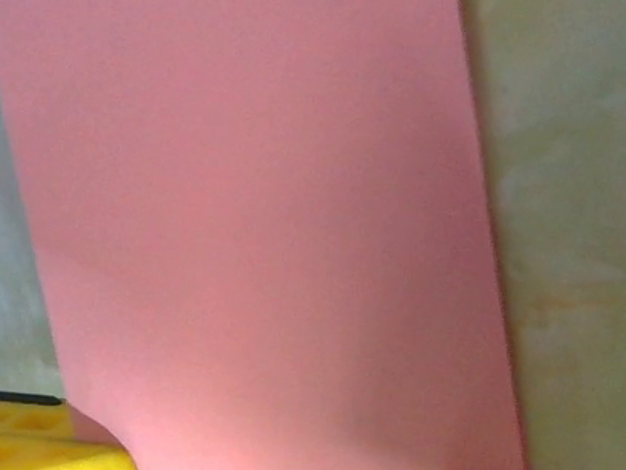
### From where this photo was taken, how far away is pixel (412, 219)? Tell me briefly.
Roughly 8.9 cm from the viewpoint.

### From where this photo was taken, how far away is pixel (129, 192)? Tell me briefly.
Roughly 12.5 cm from the viewpoint.

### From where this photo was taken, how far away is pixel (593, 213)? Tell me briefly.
Roughly 7.0 cm from the viewpoint.

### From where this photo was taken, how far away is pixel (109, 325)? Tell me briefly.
Roughly 13.4 cm from the viewpoint.

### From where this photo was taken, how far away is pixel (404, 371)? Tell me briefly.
Roughly 9.4 cm from the viewpoint.

